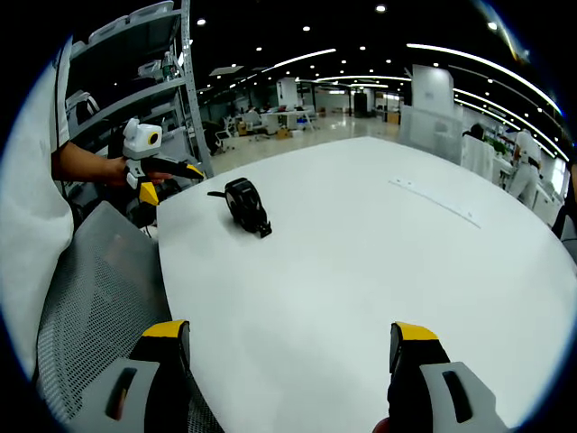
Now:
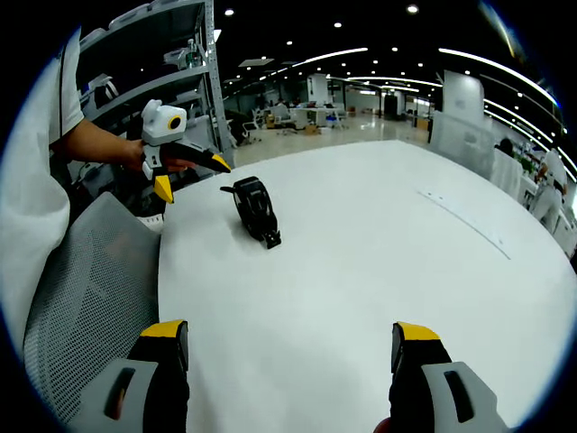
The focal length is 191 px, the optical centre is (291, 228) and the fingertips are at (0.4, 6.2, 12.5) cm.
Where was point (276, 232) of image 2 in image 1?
[267, 223]
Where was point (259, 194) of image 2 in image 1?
[249, 191]
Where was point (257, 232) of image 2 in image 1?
[250, 225]
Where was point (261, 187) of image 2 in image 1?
[251, 185]
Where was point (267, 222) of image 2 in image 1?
[258, 215]
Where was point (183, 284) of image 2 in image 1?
[184, 283]
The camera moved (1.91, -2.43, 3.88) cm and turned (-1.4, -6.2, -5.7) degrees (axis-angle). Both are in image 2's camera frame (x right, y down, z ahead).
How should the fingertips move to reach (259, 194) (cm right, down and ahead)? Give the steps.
Same point in image 1: (249, 191)
Lens distortion: small
With the camera's turn undone = (249, 191) rotated by (1.4, 6.2, 5.7) degrees = (274, 184)
Disparity in x = 274 - 259 = 15 px
Pixels from centre = 274 - 291 = -17 px
Depth = (focal length * move right - pixels from centre * move ahead) / disparity = (191 * 1.91 - (-17) * 3.88) / 15 = (364.81 - (-65.96)) / 15 = 430.77 / 15 = 28.7 cm
Right of the camera = (x - centre x) * depth / focal length = (259 - 291) * 28.7 / 191 = -4.8 cm
Down from the camera = (y - centre y) * depth / focal length = (194 - 228) * 28.7 / 191 = -5.1 cm
From the fingertips = (right, down, depth) - fingertips = (-4.8, -5.1, 28.7) - (0.4, 6.2, 12.5) = (-5.2, -11.3, 16.2) cm
Between the fingers? no
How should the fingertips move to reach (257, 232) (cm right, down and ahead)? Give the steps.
Same point in image 1: (250, 225)
Lens distortion: small
With the camera's turn undone = (250, 225) rotated by (1.4, 6.2, 5.7) degrees = (272, 217)
Disparity in x = 272 - 257 = 15 px
Pixels from centre = 272 - 291 = -19 px
Depth = (focal length * move right - pixels from centre * move ahead) / disparity = (191 * 1.91 - (-19) * 3.88) / 15 = (364.81 - (-73.72)) / 15 = 438.53 / 15 = 29.2 cm
Right of the camera = (x - centre x) * depth / focal length = (257 - 291) * 29.2 / 191 = -5.2 cm
Down from the camera = (y - centre y) * depth / focal length = (232 - 228) * 29.2 / 191 = 0.6 cm
From the fingertips = (right, down, depth) - fingertips = (-5.2, 0.6, 29.2) - (0.4, 6.2, 12.5) = (-5.6, -5.6, 16.7) cm
Between the fingers? no
